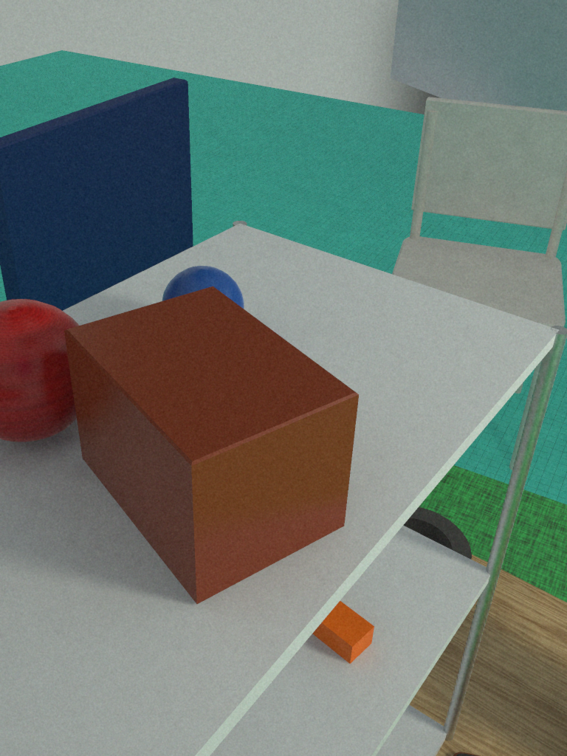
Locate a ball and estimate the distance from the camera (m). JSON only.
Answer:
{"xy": [34, 370], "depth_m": 0.285}

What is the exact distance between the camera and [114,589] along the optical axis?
258 mm

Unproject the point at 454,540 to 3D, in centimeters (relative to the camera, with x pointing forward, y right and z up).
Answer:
(73.5, 16.1, -15.4)

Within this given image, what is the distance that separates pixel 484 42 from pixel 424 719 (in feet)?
16.26

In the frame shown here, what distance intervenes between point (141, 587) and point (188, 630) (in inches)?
0.95

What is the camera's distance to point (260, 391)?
0.817ft

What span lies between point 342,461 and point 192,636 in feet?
0.24

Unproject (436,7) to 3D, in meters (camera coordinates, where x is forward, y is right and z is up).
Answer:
(5.110, 1.007, 2.438)

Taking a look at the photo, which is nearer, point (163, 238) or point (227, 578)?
point (227, 578)

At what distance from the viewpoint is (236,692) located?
0.23m

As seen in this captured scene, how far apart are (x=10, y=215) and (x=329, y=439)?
132.7 cm

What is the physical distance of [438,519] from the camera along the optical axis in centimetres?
75.7

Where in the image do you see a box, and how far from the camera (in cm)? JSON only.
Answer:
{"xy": [212, 435], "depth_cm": 23.0}

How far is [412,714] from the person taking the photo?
24.75 inches

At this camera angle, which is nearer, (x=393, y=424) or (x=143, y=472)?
(x=143, y=472)

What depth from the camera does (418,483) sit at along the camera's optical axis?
0.31 meters

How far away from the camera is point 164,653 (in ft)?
0.78

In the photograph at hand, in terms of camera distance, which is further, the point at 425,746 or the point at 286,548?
the point at 425,746

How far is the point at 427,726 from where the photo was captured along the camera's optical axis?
620 mm
